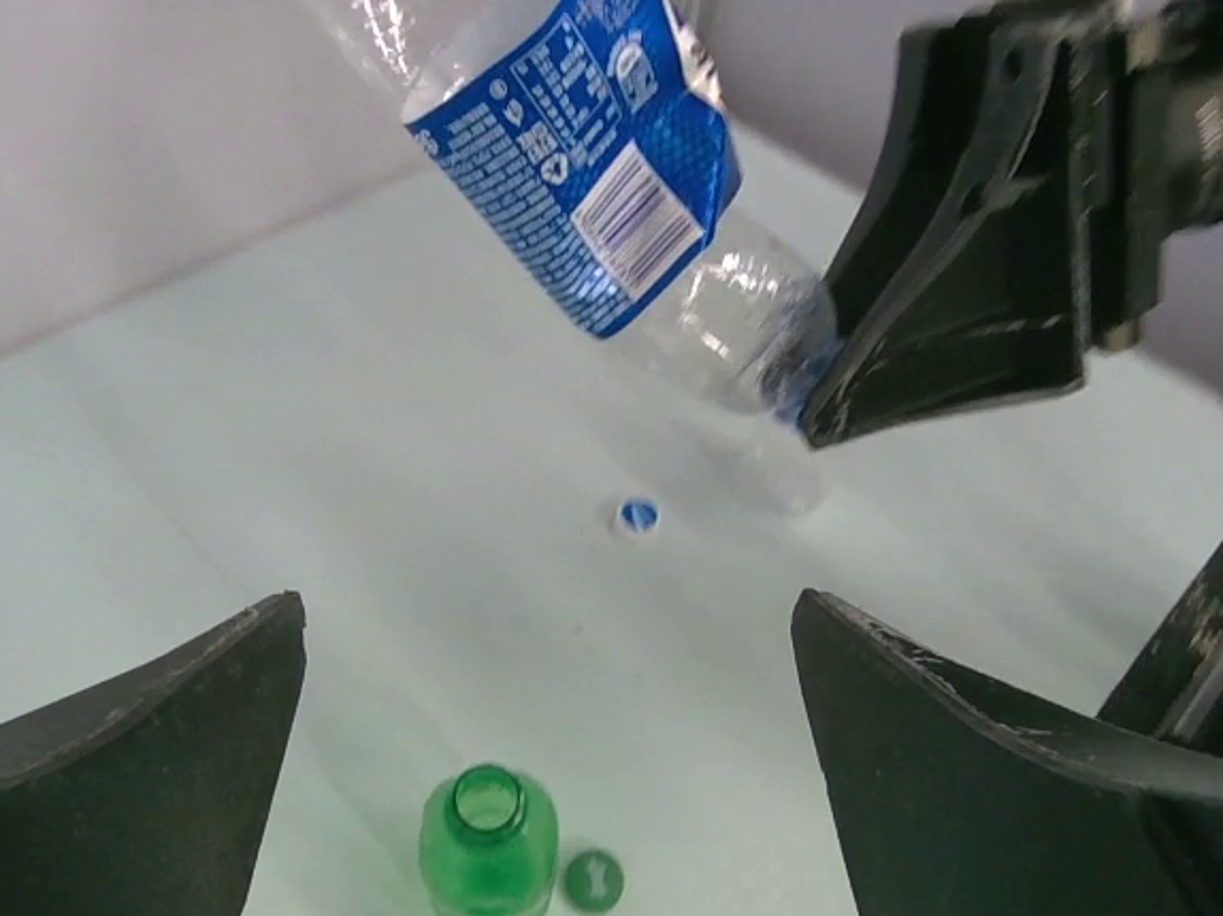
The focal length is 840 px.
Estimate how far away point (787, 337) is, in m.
0.238
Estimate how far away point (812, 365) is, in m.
0.256
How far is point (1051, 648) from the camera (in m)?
0.526
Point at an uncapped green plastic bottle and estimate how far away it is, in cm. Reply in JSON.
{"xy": [491, 855], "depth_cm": 30.4}
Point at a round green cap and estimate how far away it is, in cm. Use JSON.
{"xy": [593, 880], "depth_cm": 42.1}
